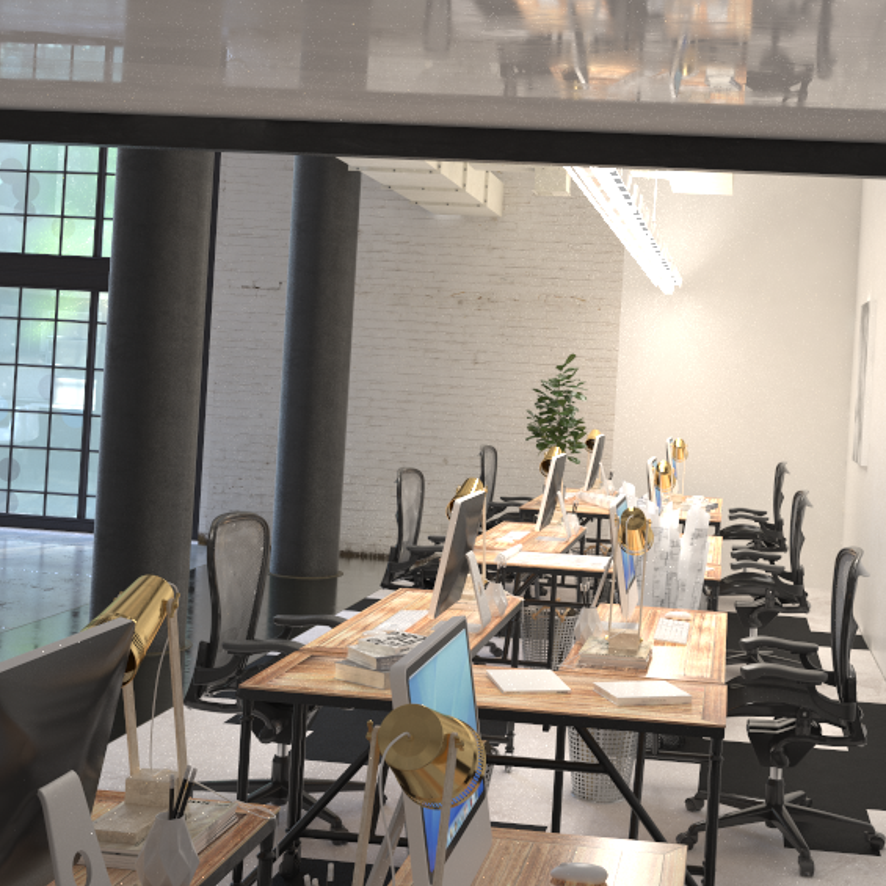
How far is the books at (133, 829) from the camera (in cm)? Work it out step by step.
Edges: (94, 825), (237, 817)
Physical size: about 27.1 cm
Size in pixels = sqrt((237 - 94)^2 + (825 - 817)^2) = 143 px
Focal length: about 1390 px
Distance = focal length * physical size / size in pixels = 1390 * 27.1 / 143 = 263.4 cm
